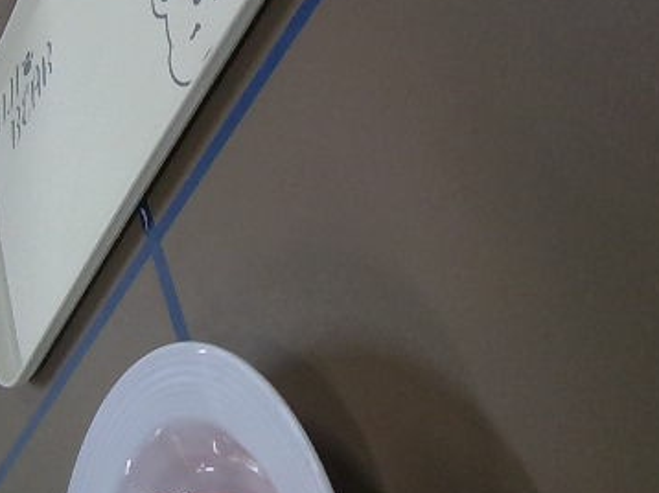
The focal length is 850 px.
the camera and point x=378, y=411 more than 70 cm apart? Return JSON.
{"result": false}

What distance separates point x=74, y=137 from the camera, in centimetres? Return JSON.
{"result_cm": 53.8}

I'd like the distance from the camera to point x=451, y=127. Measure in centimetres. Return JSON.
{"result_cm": 29.2}

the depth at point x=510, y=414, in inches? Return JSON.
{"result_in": 10.3}

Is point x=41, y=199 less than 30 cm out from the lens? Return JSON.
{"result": false}

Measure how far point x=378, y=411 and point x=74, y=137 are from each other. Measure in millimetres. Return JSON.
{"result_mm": 320}

